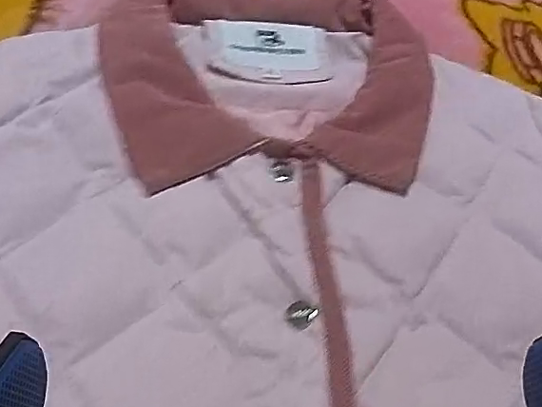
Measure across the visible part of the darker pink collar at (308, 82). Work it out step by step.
Real size ≈ 22.3 cm
Edges: (105, 83), (432, 82)
Size in the image = sqrt((432 - 105)^2 + (83 - 82)^2) = 327 px
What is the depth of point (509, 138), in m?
0.389
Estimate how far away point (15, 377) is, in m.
0.096
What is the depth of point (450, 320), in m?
0.297
